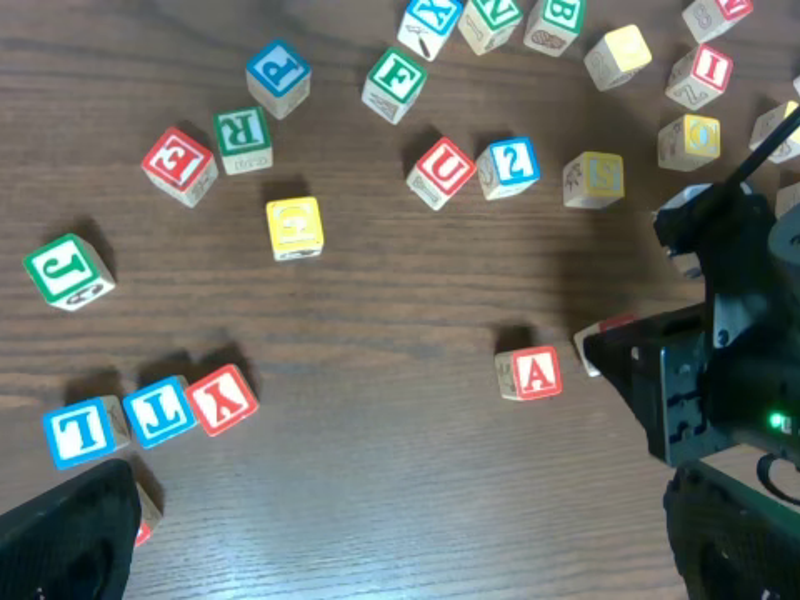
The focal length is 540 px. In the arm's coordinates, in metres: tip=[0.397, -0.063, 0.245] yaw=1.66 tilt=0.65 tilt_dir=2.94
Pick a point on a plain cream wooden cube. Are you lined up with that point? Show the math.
Plain cream wooden cube: pixel (620, 55)
Where the gripper would land if lowered vertically: (308, 418)
Offset right in the image ≈ 0.208 m
Offset up in the image ≈ 0.253 m
Image right, in the arm's axes = (cos(yaw), sin(yaw)) = (cos(1.66), sin(1.66)) = (-0.089, 0.996)
Image up, in the arm's axes = (-sin(yaw), cos(yaw)) = (-0.996, -0.089)
Move = offset right × image right + offset up × image up = 0.208 × (-0.089, 0.996) + 0.253 × (-0.996, -0.089) = (-0.270, 0.185) m
Goal = tip + move = (0.397, -0.063) + (-0.270, 0.185) = (0.127, 0.122) m
Distance to move = √((-0.270)² + 0.185²) = 0.327 m
Lined up (within 0.02 m)? 0.327 ≥ 0.02, so no
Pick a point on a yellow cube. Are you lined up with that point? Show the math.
Yellow cube: pixel (295, 224)
Where the gripper would land if lowered vertically: (308, 418)
Offset right in the image ≈ -0.014 m
Offset up in the image ≈ 0.115 m
Image right, in the arm's axes = (cos(yaw), sin(yaw)) = (cos(1.66), sin(1.66)) = (-0.089, 0.996)
Image up, in the arm's axes = (-sin(yaw), cos(yaw)) = (-0.996, -0.089)
Move = offset right × image right + offset up × image up = -0.014 × (-0.089, 0.996) + 0.115 × (-0.996, -0.089) = (-0.113, -0.024) m
Goal = tip + move = (0.397, -0.063) + (-0.113, -0.024) = (0.284, -0.087) m
Distance to move = √((-0.113)² + (-0.024)²) = 0.116 m
Lined up (within 0.02 m)? 0.116 ≥ 0.02, so no
